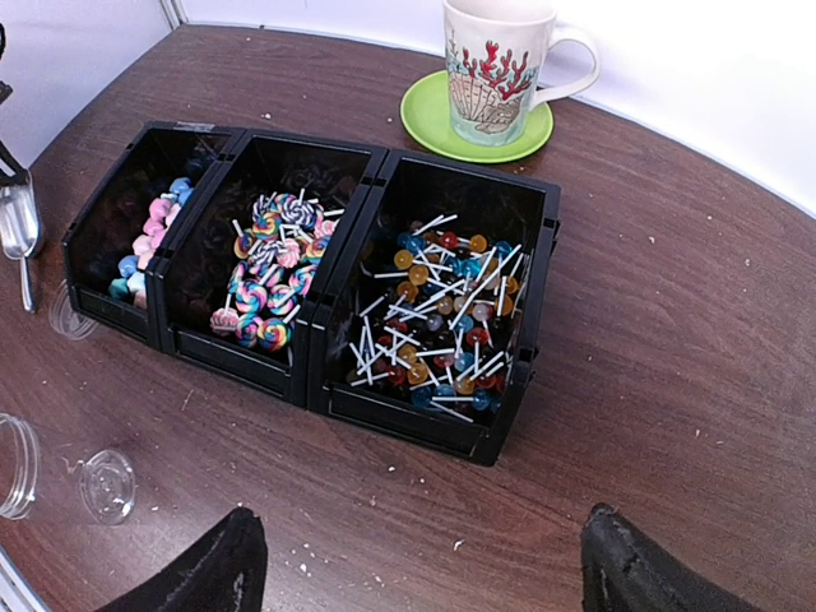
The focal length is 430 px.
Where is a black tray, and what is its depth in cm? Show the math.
Pixel: (508, 207)
Edges: (394, 435), (478, 167)
Span in pixels = sqrt((478 - 394)**2 + (435 - 167)**2) = 281 px
Physical span ~ 18.0 cm
Distance from the camera = focal length * physical span / span in pixels = 430 * 18.0 / 281 = 27.5 cm
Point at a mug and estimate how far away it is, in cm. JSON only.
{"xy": [500, 41], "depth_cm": 27.8}
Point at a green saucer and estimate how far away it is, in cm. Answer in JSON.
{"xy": [426, 111], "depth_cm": 41.0}
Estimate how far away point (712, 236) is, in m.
0.347
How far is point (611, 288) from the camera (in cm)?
32.5
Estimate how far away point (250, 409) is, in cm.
28.9
